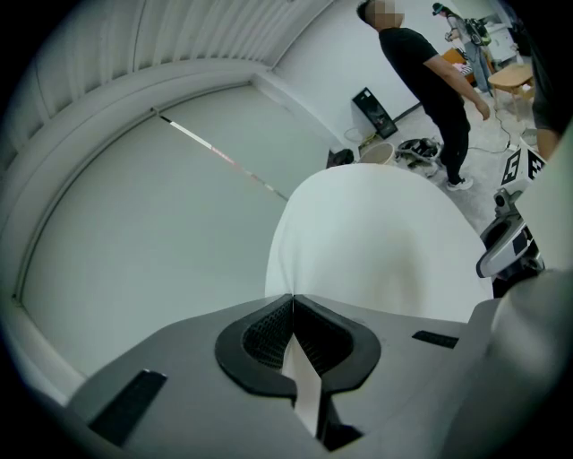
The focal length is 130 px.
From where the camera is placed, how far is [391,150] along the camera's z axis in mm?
1361

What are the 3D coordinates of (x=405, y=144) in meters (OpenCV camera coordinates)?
(1.761, -1.279, 1.498)

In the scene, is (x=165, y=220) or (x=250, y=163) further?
(x=250, y=163)

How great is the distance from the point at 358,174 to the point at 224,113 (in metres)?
1.60

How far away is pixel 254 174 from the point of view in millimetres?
1028

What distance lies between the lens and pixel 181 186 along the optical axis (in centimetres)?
67.6

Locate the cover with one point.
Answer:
(358, 238)

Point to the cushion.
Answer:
(376, 241)

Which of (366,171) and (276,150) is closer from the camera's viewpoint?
(366,171)

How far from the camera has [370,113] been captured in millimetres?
1962

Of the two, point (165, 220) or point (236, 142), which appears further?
point (236, 142)

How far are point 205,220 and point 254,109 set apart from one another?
1.58 m

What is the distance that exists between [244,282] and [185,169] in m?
0.81

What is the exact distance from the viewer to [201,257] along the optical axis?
64.4cm

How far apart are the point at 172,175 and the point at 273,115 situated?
159.3 centimetres

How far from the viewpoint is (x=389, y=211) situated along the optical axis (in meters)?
0.17

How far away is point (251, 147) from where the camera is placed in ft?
3.62

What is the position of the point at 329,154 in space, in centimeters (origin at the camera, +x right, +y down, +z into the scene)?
(69.4, -127.9, 213.2)

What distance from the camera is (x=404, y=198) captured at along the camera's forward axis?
0.549 feet
